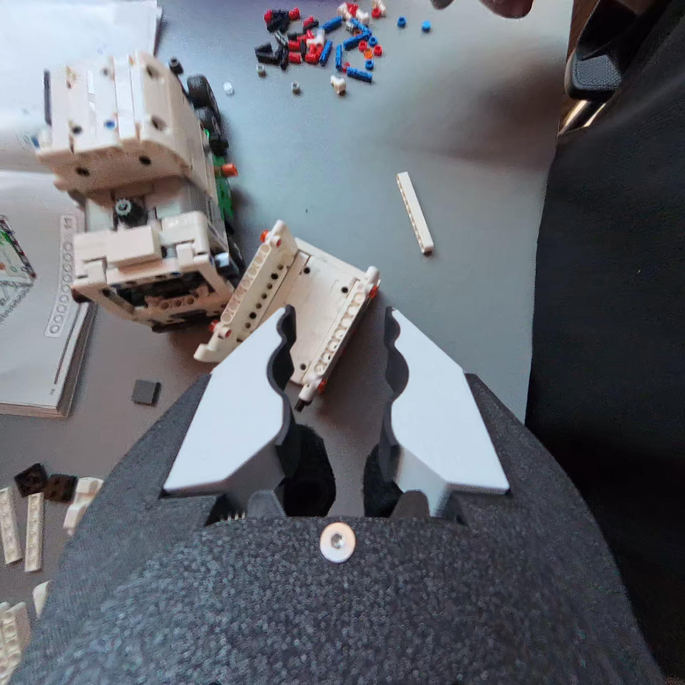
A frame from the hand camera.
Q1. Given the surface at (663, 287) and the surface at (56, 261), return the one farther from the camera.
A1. surface at (56, 261)

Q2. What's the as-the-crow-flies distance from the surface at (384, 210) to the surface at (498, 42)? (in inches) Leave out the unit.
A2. 7.9

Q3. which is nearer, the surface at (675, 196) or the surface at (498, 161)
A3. surface at (675, 196)

